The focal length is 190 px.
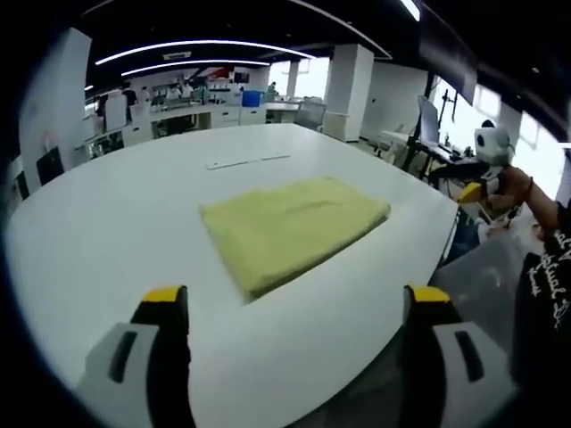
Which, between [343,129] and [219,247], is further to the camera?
[343,129]

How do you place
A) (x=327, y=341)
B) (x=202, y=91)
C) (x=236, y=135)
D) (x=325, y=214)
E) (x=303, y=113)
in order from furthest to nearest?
(x=202, y=91), (x=303, y=113), (x=236, y=135), (x=325, y=214), (x=327, y=341)

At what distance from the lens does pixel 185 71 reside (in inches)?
175.42

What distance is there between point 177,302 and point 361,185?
545 mm

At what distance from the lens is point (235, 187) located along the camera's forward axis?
0.441 metres

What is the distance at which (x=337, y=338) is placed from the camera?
18.3cm

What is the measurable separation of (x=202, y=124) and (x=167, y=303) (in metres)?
2.962

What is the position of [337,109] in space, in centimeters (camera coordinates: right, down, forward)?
(108.7, -247.7, 410.2)

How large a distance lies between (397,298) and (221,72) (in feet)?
25.618

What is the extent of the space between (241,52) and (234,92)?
470.0 centimetres

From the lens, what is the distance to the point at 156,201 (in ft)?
1.160

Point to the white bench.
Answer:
(107, 214)

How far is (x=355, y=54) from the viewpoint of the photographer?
3136mm

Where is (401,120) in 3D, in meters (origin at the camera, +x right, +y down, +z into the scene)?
(2.829, -2.339, 3.985)

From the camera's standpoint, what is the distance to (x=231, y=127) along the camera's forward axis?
1.015 metres

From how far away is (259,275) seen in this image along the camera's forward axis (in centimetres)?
24.5

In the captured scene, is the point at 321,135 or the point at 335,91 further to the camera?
the point at 335,91

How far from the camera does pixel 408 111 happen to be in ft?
12.257
